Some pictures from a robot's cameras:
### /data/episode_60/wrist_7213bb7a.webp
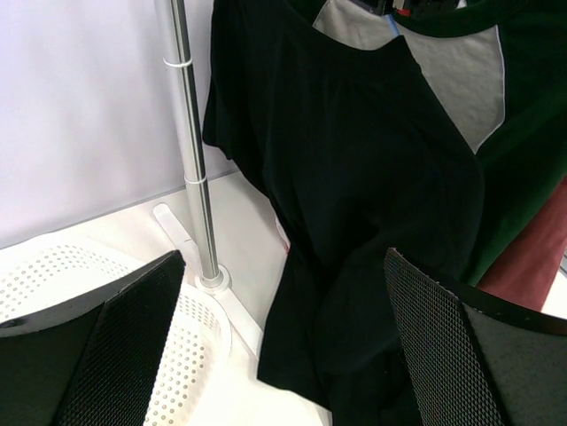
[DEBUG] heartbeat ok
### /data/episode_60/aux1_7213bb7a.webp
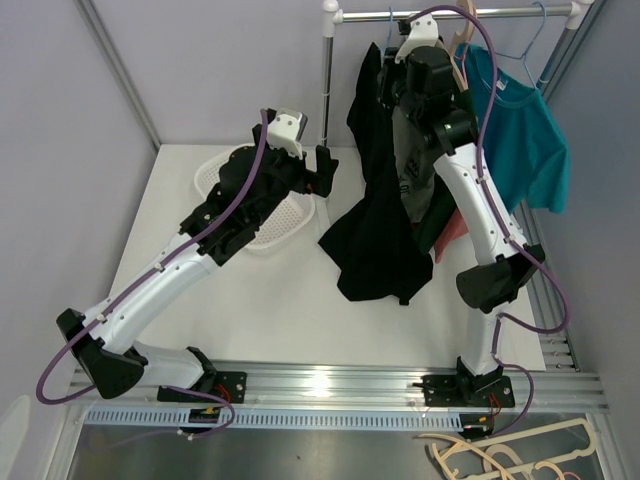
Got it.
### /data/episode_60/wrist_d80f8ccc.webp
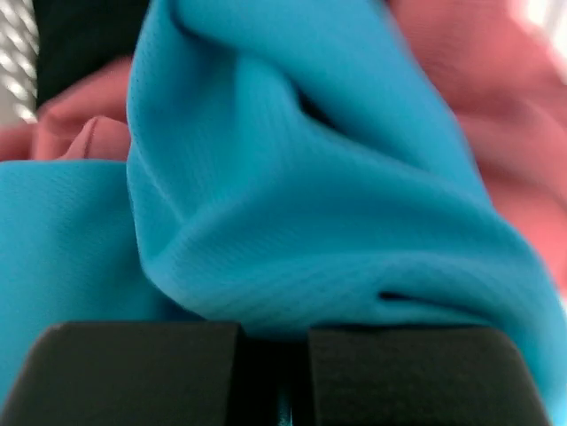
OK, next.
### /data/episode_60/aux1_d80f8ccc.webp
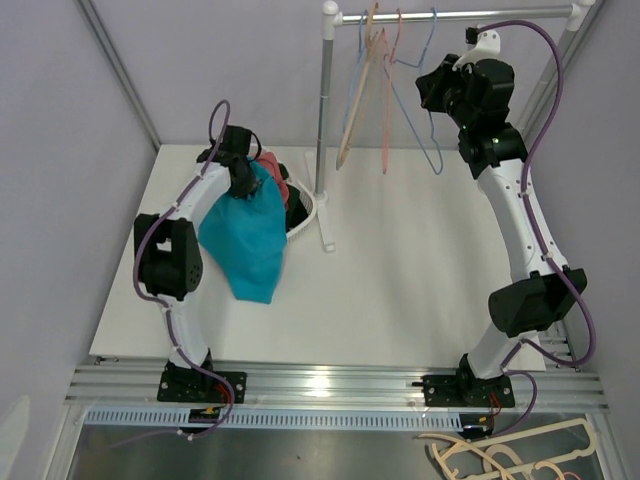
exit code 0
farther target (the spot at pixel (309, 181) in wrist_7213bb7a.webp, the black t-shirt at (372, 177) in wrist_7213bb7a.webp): the spot at pixel (309, 181) in wrist_7213bb7a.webp
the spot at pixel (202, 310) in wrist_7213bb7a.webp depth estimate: 0.48 m
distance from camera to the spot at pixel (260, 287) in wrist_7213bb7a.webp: 0.56 m
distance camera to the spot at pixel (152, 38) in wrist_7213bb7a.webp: 0.47 m
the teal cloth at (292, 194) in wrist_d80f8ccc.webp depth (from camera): 0.07 m
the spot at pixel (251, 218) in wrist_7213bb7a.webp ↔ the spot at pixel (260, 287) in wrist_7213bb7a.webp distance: 0.14 m
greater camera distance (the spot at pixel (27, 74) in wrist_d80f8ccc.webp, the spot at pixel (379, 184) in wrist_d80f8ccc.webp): the spot at pixel (27, 74) in wrist_d80f8ccc.webp
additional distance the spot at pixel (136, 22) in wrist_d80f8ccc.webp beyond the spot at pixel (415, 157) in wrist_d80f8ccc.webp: 0.06 m
